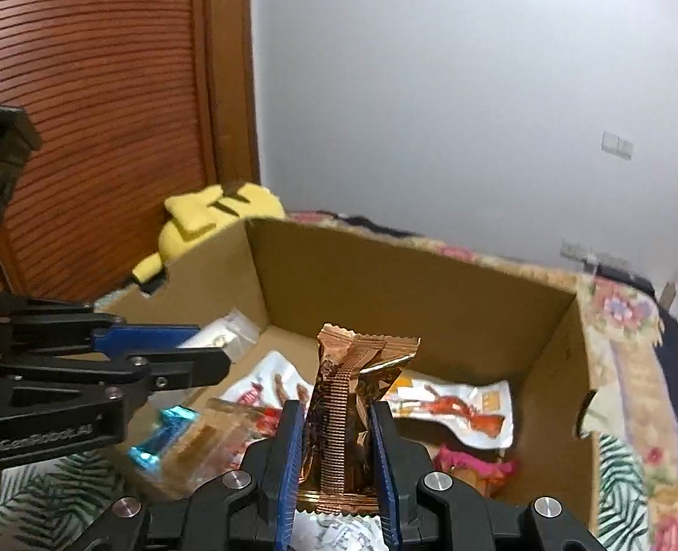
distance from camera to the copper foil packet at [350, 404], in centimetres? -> 11.3 centimetres
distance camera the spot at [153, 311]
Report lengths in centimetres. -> 25.6 centimetres
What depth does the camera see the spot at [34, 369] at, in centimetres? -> 8.9 centimetres
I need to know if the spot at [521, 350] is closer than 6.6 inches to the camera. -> Nope
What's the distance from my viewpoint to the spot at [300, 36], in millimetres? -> 1690 millimetres
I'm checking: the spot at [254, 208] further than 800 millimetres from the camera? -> Yep
